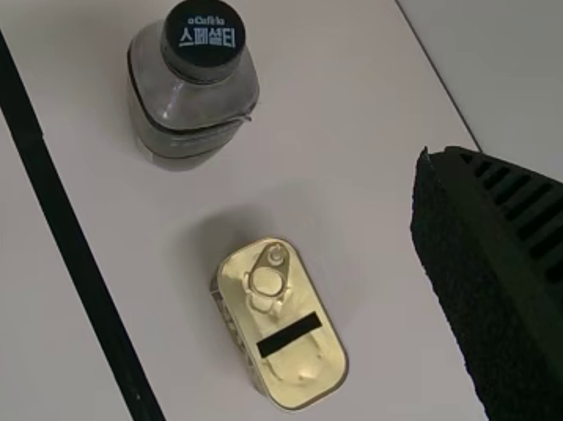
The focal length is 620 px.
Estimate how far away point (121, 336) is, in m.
0.399
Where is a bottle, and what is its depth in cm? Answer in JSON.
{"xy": [189, 88], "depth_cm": 30.7}
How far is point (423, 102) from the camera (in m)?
0.494
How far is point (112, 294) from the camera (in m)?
0.406
